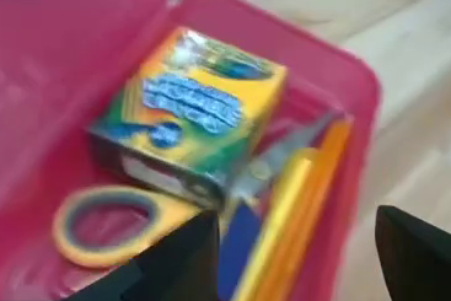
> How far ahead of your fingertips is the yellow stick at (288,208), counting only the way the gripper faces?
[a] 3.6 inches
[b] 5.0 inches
a
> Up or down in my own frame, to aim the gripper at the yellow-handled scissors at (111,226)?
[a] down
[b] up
a
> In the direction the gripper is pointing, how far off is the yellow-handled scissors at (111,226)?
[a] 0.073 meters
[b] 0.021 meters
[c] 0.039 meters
a
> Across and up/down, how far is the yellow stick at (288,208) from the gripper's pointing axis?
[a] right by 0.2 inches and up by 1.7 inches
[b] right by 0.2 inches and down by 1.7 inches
b
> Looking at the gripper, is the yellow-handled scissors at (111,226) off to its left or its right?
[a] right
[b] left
b
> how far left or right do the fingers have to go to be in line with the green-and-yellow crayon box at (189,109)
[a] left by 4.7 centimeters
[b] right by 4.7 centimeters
a
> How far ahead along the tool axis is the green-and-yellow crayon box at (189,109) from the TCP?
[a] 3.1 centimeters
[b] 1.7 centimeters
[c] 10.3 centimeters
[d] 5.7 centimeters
c
